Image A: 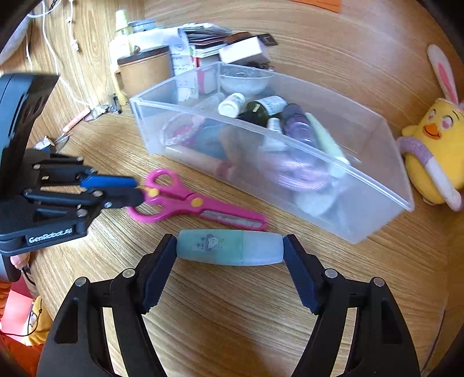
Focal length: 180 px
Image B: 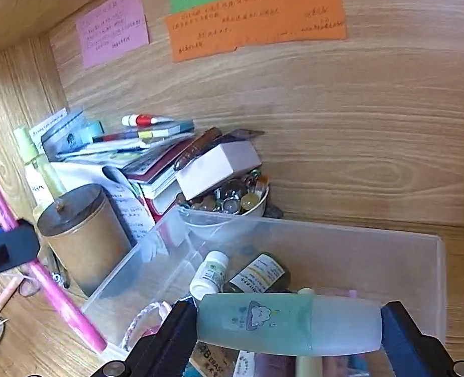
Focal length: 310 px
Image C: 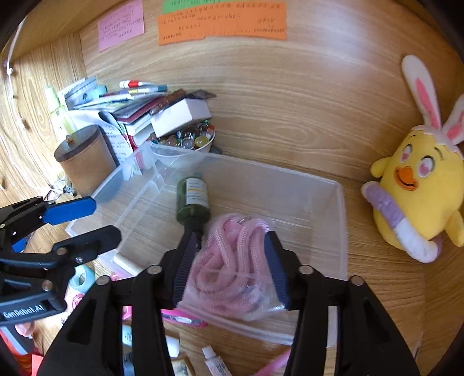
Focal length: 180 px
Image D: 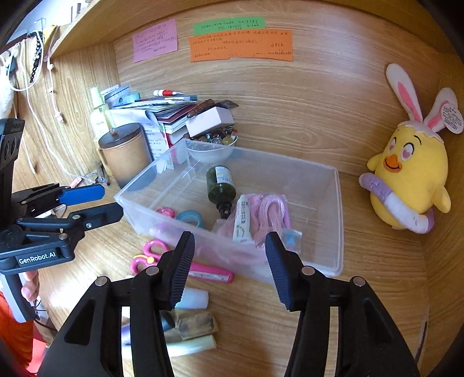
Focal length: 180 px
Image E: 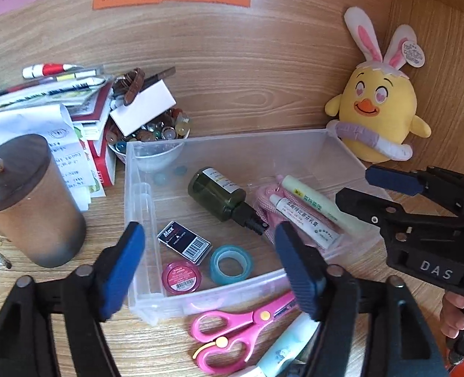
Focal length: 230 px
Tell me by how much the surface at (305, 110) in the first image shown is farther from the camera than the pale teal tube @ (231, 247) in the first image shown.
10.7 centimetres

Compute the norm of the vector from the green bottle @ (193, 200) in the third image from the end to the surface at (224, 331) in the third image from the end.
14.7 centimetres

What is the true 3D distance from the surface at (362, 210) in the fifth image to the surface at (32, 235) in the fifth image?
25.7 centimetres

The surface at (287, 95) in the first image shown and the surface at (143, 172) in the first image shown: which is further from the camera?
the surface at (287, 95) in the first image shown

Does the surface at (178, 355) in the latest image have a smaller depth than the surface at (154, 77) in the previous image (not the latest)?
yes

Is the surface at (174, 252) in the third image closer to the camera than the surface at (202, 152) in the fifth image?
yes

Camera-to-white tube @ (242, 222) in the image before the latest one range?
18.3 centimetres

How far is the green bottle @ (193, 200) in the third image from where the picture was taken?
19.7 centimetres

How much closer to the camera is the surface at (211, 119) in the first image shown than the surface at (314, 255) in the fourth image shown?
8.6 centimetres

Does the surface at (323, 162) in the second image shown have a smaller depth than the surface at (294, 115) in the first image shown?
no

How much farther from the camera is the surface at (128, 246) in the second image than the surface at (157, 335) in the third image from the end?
31.8 centimetres

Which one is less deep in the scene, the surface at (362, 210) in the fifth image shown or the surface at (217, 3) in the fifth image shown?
the surface at (362, 210) in the fifth image shown

